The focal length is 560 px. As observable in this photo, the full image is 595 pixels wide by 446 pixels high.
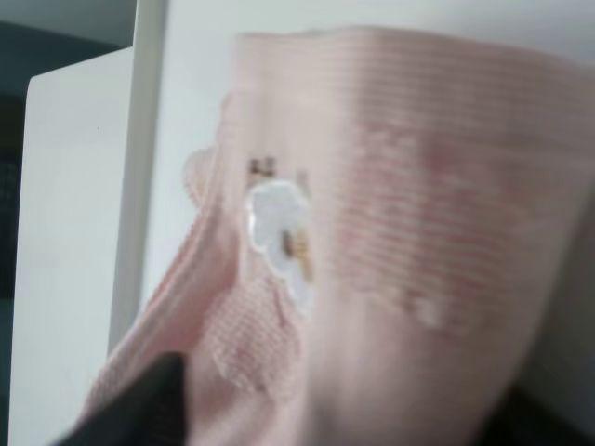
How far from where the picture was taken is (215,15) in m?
0.255

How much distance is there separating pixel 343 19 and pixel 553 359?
4.70 inches

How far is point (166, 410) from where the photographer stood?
0.336 ft

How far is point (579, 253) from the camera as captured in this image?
0.371ft

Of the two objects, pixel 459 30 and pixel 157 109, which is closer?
pixel 459 30

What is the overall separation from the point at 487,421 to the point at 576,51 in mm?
75

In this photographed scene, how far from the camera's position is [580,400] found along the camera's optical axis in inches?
4.39

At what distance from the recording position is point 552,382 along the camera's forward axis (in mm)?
117

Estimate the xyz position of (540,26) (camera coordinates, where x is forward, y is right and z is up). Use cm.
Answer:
(12.1, 5.2, 4.3)

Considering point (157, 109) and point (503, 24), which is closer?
point (503, 24)

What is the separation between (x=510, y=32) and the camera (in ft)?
0.417

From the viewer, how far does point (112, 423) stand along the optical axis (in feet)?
0.290

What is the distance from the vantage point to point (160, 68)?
0.972 ft

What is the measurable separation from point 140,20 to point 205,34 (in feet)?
0.173

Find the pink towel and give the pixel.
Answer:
(400, 214)

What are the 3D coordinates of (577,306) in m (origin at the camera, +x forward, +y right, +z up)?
(0.114, 0.056, -0.016)

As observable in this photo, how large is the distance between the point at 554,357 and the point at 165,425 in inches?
3.10
